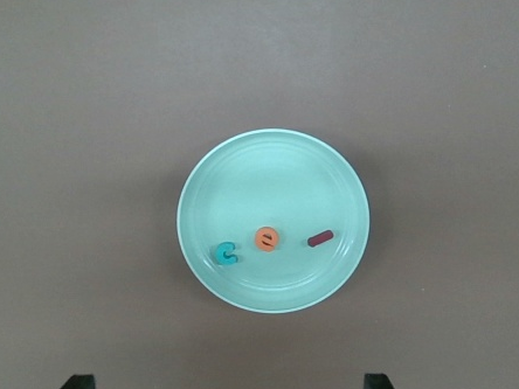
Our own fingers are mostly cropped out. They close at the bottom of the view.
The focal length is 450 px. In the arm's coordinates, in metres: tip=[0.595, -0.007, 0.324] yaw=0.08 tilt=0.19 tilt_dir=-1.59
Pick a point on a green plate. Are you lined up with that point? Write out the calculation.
Green plate: pixel (283, 181)
Going straight down, the gripper lands at: (255, 186)
Offset right in the picture ≈ 0.028 m
Offset up in the picture ≈ 0.005 m
Picture right, in the arm's axes = (cos(yaw), sin(yaw)) = (cos(0.08), sin(0.08)) = (0.997, 0.080)
Picture up, in the arm's axes = (-sin(yaw), cos(yaw)) = (-0.080, 0.997)
Move = offset right × picture right + offset up × picture up = 0.028 × (0.997, 0.080) + 0.005 × (-0.080, 0.997) = (0.028, 0.007) m
New position = tip + move = (0.595, -0.007) + (0.028, 0.007) = (0.623, 0.000) m
Length of the move = √(0.028² + 0.007²) = 0.029 m
Lined up (within 0.02 m)? 0.029 ≥ 0.02, so no
